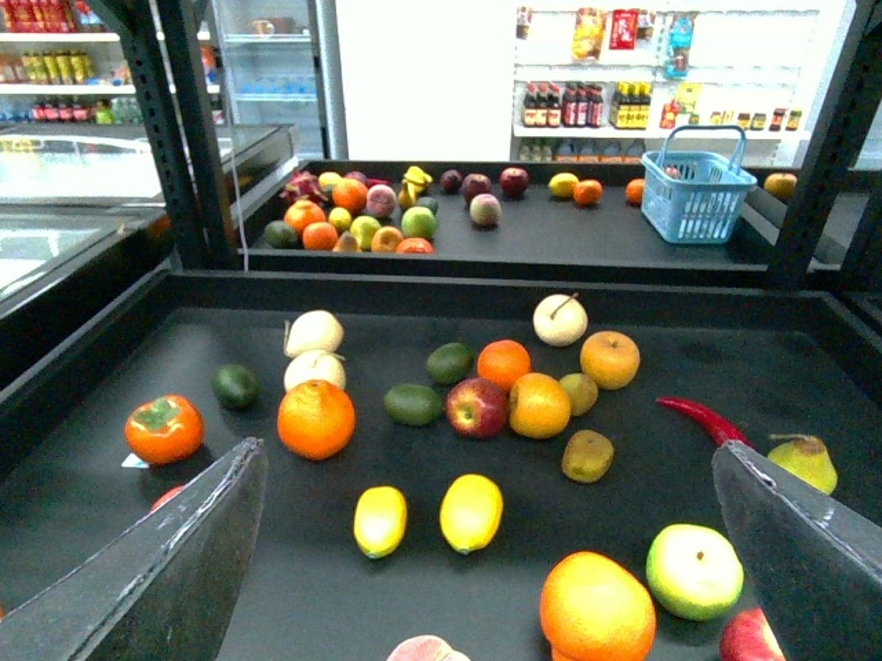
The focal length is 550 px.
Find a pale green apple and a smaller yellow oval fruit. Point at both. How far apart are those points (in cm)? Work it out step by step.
Pale green apple: pixel (696, 570), depth: about 50.1 cm
Smaller yellow oval fruit: pixel (382, 521), depth: about 57.3 cm
Offset across the image: about 29.7 cm
Depth offset = 57.3 - 50.1 = 7.2 cm
Total distance = sqrt(offset across the image^2 + depth offset^2) = sqrt(29.7^2 + 7.2^2) = 30.6 cm
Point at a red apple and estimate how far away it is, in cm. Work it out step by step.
Location: (478, 408)
Edge pixels: (445, 408), (507, 408)
Apparent span = 507 - 445 = 62 px
Physical span: about 8.1 cm
Distance = focal length * physical span / apparent span = 550 * 8.1 / 62 = 71.9 cm
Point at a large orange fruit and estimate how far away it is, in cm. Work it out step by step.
Location: (596, 609)
Edge pixels: (539, 605), (653, 605)
Apparent span = 653 - 539 = 114 px
Physical span: about 9.6 cm
Distance = focal length * physical span / apparent span = 550 * 9.6 / 114 = 46.3 cm
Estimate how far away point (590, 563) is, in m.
0.480
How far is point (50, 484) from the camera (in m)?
0.665
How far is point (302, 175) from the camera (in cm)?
158.4
